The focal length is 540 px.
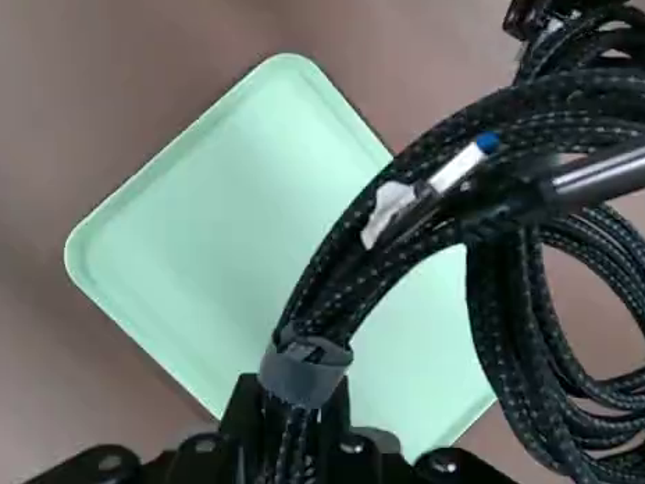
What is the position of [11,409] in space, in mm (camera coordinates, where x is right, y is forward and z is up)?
(-258, 448, -139)

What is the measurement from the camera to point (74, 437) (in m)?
0.461

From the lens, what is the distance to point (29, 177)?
42.8 cm

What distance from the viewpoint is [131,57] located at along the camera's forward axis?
43.1cm

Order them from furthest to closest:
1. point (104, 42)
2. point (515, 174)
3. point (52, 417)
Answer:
point (52, 417) > point (104, 42) > point (515, 174)

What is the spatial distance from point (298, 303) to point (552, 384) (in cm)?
7.0

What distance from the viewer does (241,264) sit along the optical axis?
47.0cm

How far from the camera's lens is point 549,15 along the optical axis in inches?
6.96

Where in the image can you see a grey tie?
(300, 366)

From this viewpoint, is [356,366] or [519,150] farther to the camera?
[356,366]

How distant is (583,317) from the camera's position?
1.763 feet

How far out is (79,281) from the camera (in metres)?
0.442

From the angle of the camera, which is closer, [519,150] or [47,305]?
[519,150]

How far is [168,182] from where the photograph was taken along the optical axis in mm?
449

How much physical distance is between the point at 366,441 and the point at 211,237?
0.370 metres

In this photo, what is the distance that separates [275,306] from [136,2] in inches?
10.92

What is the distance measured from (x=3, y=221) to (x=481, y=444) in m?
0.480

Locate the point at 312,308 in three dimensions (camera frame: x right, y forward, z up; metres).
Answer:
(-0.003, 0.133, -0.016)
